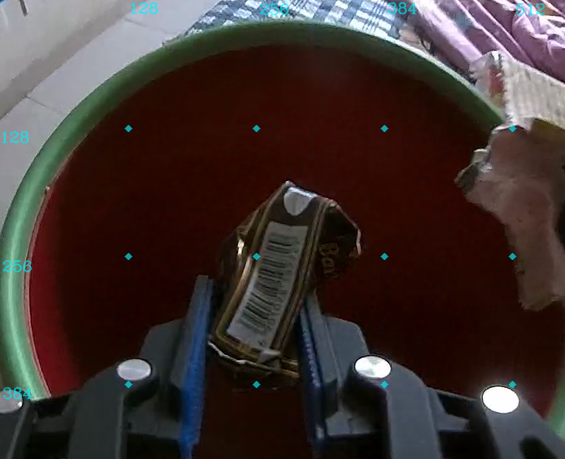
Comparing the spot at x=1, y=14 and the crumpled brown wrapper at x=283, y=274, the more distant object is the spot at x=1, y=14.
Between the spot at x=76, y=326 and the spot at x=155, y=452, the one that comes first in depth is the spot at x=155, y=452.
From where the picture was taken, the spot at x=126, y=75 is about 16.9 centimetres away.
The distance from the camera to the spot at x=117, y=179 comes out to 19.0 centimetres.
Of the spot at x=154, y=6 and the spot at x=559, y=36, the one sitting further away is the spot at x=154, y=6.
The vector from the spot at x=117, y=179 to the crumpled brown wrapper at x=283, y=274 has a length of 11.8 centimetres.
